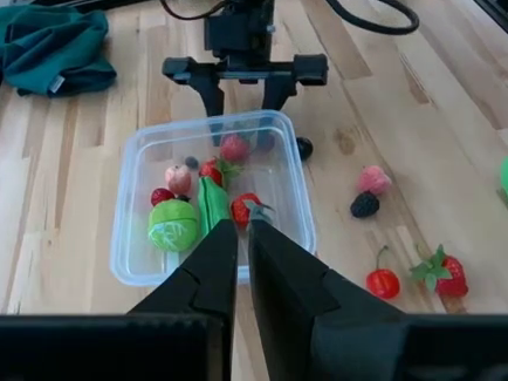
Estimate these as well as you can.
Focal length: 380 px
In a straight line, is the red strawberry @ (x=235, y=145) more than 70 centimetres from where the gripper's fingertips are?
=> Nope
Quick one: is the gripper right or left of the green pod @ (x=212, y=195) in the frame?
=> right
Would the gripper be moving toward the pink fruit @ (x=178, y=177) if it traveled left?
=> Yep
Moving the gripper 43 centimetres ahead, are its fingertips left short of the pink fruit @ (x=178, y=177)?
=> Nope
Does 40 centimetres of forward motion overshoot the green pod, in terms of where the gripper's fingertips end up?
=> Yep
